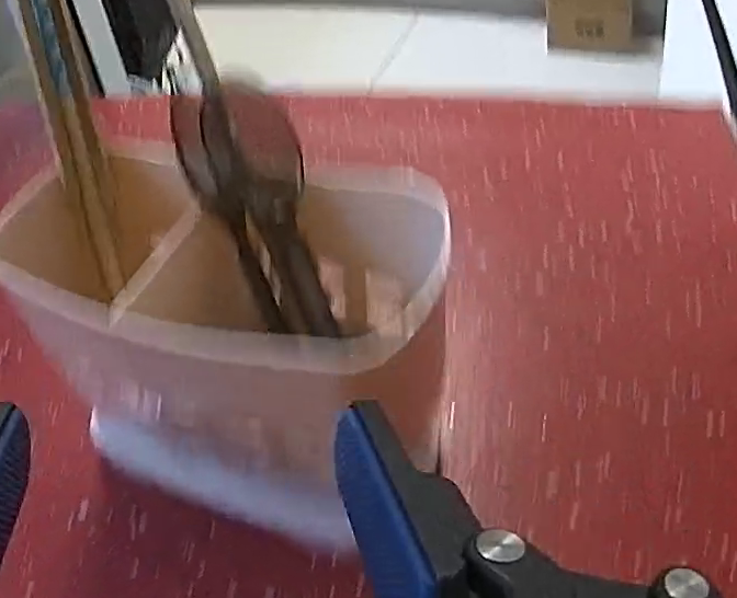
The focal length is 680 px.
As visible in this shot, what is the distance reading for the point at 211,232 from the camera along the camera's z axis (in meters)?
0.22

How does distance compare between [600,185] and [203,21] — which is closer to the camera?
[600,185]

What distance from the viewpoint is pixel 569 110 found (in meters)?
0.48

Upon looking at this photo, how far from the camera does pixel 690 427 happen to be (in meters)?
0.29

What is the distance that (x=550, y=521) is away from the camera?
26.4cm

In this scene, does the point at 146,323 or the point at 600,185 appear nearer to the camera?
the point at 146,323

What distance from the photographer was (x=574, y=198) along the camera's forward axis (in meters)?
0.41

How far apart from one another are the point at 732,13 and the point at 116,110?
0.62 metres

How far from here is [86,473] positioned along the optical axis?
0.29m

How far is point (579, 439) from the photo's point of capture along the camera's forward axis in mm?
291

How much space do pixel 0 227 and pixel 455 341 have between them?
217 mm

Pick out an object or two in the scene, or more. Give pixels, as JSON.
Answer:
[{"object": "holder", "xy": [233, 334]}]

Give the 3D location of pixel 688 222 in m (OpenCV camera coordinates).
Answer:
(0.199, -0.041, 0.380)

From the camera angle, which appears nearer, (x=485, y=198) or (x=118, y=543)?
(x=118, y=543)

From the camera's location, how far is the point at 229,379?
0.609 feet

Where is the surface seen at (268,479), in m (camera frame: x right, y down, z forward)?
(-0.034, 0.066, 0.238)

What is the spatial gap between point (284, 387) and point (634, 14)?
6.058 feet

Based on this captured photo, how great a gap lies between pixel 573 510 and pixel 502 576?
20.5 cm
